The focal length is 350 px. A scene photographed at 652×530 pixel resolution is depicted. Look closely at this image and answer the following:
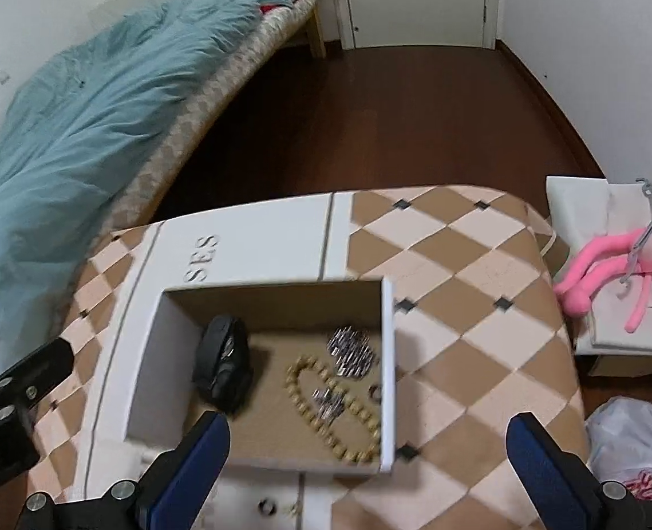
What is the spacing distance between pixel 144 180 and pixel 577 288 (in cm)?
74.7

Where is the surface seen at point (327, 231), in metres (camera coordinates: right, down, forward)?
(0.001, -0.033, 0.356)

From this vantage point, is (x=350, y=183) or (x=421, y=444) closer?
(x=421, y=444)

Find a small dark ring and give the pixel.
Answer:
[268,507]

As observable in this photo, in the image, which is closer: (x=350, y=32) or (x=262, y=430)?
(x=262, y=430)

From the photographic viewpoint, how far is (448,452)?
0.21 m

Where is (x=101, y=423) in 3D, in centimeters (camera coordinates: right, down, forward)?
(-23.2, 14.5, 27.5)

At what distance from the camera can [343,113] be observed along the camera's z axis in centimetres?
137.7

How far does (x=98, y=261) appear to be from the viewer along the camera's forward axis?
0.42 m

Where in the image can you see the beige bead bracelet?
[333, 420]

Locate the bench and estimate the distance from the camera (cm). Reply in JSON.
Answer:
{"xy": [473, 362], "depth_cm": 24.5}

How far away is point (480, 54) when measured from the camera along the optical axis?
1665 millimetres

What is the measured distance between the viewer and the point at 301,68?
181.3 centimetres

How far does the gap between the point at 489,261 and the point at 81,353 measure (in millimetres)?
451

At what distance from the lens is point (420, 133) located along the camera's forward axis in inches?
47.41

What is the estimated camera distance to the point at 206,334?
0.24 meters

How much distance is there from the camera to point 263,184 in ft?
3.86

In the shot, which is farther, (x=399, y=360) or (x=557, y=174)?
(x=557, y=174)

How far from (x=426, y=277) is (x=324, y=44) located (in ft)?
6.95

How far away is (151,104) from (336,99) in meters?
1.08

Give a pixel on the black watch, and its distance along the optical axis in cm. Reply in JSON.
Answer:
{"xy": [222, 365], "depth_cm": 24.8}

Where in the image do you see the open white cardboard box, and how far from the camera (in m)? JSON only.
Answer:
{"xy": [388, 385], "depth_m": 0.180}
